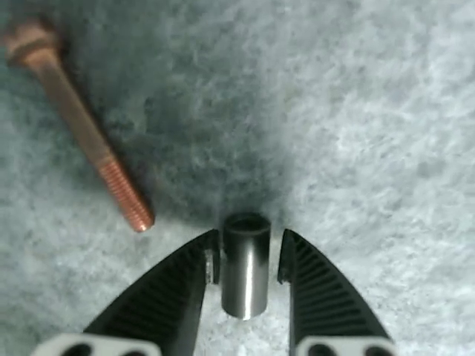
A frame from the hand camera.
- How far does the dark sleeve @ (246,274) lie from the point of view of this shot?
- 4.4 inches
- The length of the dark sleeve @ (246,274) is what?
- 1.5 inches
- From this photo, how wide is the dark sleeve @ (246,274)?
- 0.6 inches
